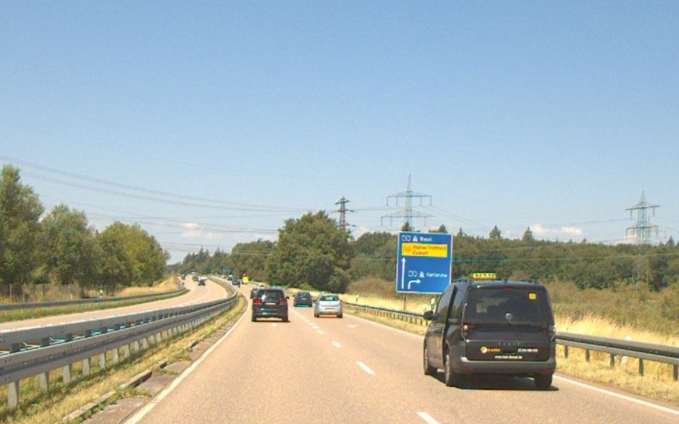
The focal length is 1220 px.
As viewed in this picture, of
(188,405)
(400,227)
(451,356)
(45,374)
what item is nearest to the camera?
(188,405)

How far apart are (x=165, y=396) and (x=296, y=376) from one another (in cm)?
471

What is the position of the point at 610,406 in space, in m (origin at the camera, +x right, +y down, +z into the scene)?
(3.74, 2.57, 16.80)

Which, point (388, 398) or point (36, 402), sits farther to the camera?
point (388, 398)

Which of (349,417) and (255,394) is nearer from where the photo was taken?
(349,417)

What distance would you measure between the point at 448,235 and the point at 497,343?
55.5 metres

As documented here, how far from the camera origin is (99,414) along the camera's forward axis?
48.4ft

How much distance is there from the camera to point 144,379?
20.5 m

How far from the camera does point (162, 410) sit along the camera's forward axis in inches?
603

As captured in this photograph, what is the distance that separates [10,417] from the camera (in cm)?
1308

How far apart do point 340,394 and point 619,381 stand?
6.19 meters

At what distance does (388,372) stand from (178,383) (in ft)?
15.7

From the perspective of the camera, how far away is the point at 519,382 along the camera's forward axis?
20.8 m

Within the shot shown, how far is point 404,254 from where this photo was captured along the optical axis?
7482 cm

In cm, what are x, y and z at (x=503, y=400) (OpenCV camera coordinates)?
(235, 258, 1742)

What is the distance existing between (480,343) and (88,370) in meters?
6.57

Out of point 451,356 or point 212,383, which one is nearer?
point 212,383

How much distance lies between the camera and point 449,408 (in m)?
16.1

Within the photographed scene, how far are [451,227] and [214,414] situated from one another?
60.6 meters

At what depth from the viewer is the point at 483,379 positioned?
21648 mm

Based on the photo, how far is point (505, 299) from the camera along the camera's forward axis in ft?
64.5

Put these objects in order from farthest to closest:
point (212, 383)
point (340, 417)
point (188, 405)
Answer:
point (212, 383) → point (188, 405) → point (340, 417)

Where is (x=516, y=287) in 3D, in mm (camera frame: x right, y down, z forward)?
(3193, 1313, 22111)
